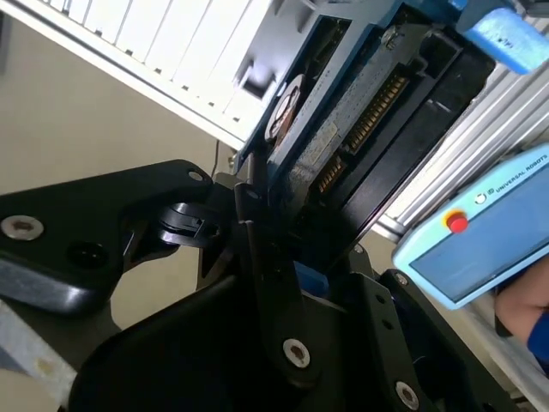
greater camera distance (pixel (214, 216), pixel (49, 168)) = pixel (49, 168)
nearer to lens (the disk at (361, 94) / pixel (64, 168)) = the disk at (361, 94)
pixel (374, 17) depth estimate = 4.3 inches
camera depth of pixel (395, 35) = 4.0 inches
